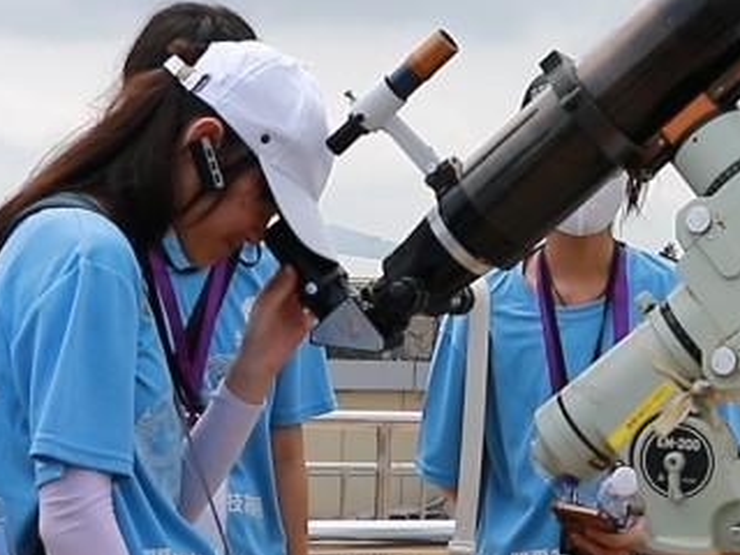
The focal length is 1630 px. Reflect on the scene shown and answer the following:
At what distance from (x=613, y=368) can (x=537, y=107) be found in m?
0.33

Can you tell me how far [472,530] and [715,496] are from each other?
0.99 m

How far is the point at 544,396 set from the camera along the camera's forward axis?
123 inches

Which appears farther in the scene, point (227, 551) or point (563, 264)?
point (563, 264)

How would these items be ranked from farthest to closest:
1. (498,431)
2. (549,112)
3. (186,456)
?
(498,431) → (186,456) → (549,112)

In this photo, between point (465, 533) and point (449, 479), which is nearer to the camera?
point (465, 533)

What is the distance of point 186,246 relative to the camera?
7.51ft

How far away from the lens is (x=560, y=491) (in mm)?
2963

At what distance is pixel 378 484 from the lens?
802 centimetres

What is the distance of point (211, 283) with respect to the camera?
95.6 inches

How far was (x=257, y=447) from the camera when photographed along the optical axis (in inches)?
103

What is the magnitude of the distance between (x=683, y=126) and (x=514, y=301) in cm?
131

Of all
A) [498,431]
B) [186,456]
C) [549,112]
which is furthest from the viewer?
[498,431]

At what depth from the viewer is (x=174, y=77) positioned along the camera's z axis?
7.50 feet

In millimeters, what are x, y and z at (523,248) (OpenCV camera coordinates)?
(195, -36, 2045)

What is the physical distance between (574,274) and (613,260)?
86 mm

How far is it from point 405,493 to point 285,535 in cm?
752

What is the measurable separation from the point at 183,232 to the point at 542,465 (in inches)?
23.3

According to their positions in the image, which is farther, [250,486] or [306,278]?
[250,486]

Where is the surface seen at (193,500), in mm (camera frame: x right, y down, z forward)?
(-242, 311, 2349)

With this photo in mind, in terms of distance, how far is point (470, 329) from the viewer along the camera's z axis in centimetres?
285

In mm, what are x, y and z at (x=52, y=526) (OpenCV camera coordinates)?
(-372, 294, 2015)

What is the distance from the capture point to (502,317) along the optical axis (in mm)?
3170
